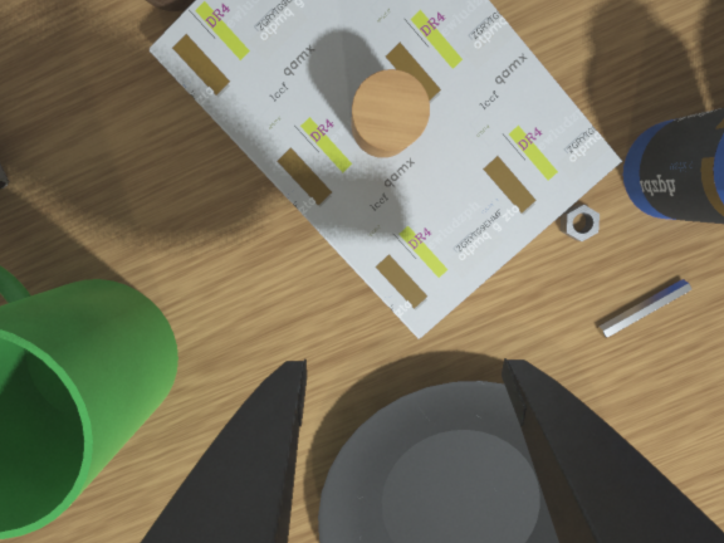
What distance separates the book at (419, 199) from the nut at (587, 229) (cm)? 9.5 cm.
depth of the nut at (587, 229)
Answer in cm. 26.5 cm.
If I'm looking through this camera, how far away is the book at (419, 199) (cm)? 23.3 cm.
